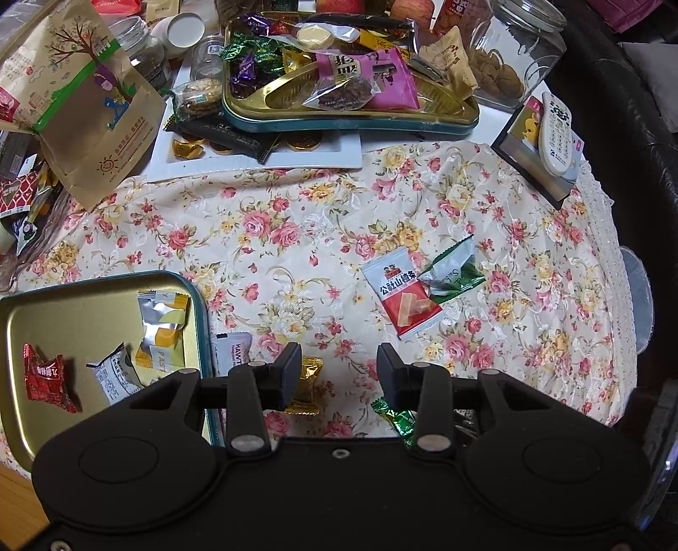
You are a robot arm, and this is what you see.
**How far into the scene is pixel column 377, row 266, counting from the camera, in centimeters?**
Approximately 29.7 cm.

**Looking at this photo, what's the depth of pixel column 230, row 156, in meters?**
Its depth is about 0.293 m.

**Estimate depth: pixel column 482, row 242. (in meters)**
Roughly 0.321 m.

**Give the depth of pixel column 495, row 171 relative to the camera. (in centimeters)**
34.0 cm.

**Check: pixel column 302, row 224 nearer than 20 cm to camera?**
No.

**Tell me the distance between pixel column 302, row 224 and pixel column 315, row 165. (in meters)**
Straight line: 0.061 m.

